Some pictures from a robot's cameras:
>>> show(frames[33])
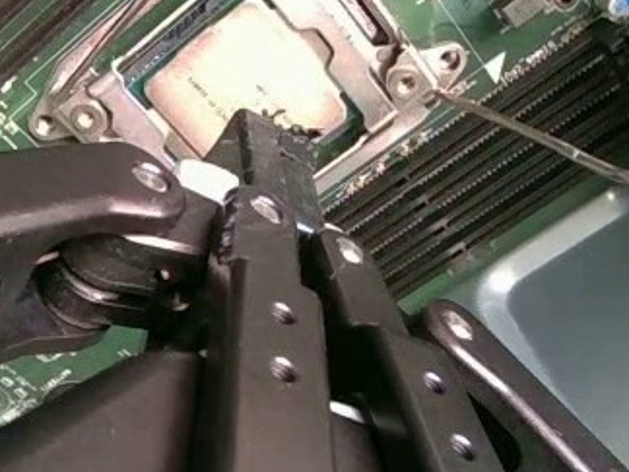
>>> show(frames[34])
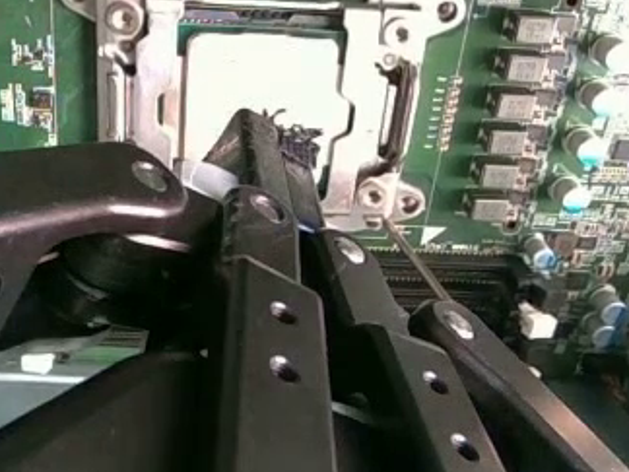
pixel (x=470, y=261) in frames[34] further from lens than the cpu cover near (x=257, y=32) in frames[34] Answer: Yes.
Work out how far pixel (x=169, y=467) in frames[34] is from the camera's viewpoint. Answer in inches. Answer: 2.9 inches.
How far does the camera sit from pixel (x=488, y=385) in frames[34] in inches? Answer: 4.4 inches.
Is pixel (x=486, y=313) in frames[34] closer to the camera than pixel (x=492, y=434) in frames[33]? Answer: No.
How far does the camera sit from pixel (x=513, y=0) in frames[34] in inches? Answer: 8.0 inches.
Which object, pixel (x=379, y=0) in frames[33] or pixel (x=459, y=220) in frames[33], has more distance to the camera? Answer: Pixel (x=459, y=220) in frames[33].
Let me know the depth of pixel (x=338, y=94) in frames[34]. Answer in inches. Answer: 7.9 inches.
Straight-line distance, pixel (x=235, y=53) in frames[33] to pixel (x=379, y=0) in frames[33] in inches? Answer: 1.5 inches.
